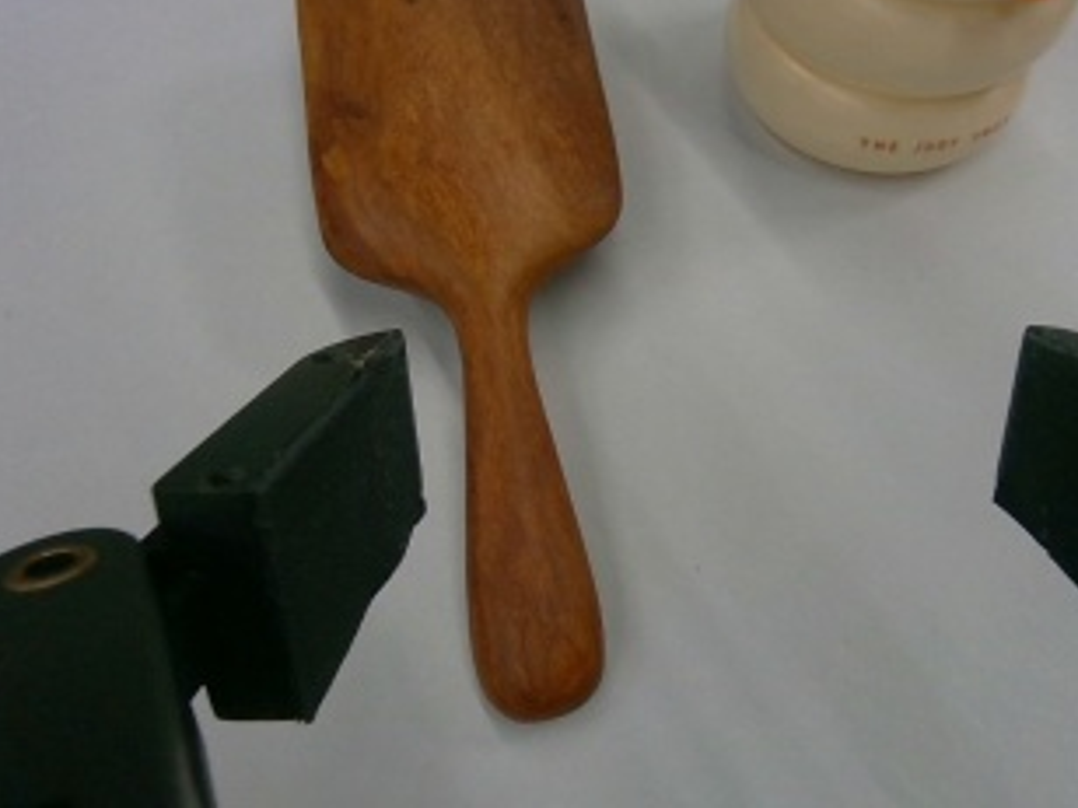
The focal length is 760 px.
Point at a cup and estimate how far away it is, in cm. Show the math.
Pixel: (897, 75)
Edges: (733, 71), (1027, 71)
Span in pixels = 1027 - 733 = 294 px
True span: about 8.9 cm
Depth = focal length * true span / span in pixels = 760 * 8.9 / 294 = 23.0 cm
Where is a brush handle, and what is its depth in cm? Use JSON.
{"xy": [519, 533], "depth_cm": 17.5}
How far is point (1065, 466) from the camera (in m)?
0.094
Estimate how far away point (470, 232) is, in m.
0.197
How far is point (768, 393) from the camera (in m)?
0.218
